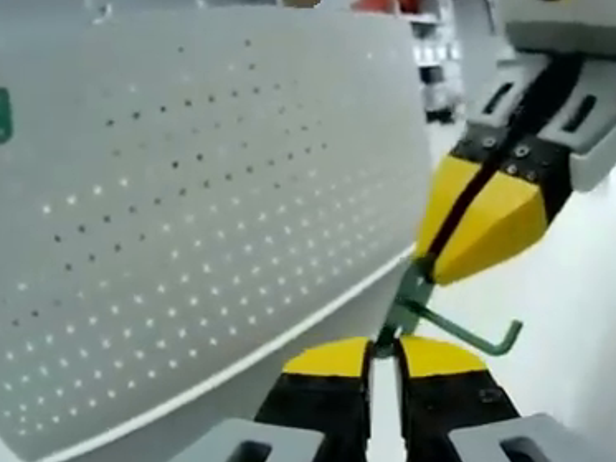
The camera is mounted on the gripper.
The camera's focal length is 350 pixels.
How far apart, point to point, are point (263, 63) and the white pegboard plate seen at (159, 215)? 18.6cm
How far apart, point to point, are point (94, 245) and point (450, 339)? 35.0cm
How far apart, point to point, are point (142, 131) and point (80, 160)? 6.4cm
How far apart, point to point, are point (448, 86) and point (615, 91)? 468.2cm
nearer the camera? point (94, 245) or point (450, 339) point (94, 245)
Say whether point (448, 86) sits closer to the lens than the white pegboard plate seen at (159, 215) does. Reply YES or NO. NO
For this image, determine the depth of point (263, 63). 33.6cm
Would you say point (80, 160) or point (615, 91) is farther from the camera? point (80, 160)
